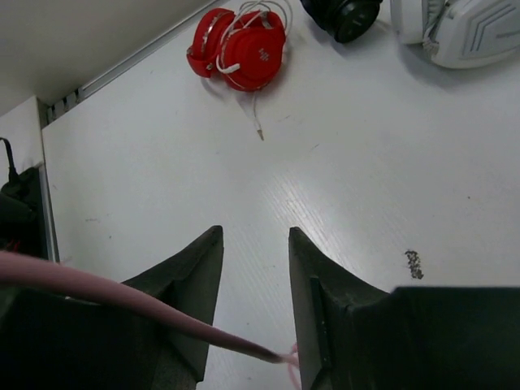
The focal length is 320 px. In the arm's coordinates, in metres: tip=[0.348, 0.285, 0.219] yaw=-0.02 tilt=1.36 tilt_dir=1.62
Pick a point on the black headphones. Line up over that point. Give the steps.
Black headphones: pixel (345, 19)
Going straight down, the gripper lands at: (320, 300)
Gap right in the image ≈ 0.064 m
Gap up in the image ≈ 0.328 m
Image right, in the arm's axes = (cos(yaw), sin(yaw)) = (cos(-0.02), sin(-0.02)) = (1.000, -0.020)
Image up, in the arm's axes = (-sin(yaw), cos(yaw)) = (0.020, 1.000)
Move = gap right · image right + gap up · image up = 0.064 · (1.000, -0.020) + 0.328 · (0.020, 1.000) = (0.071, 0.327) m
Goal = tip + move = (0.348, 0.285) + (0.071, 0.327) = (0.419, 0.612) m
Length of the move = √(0.071² + 0.327²) = 0.335 m
Lined up before the move (within 0.02 m)? 0.335 ≥ 0.02, so no
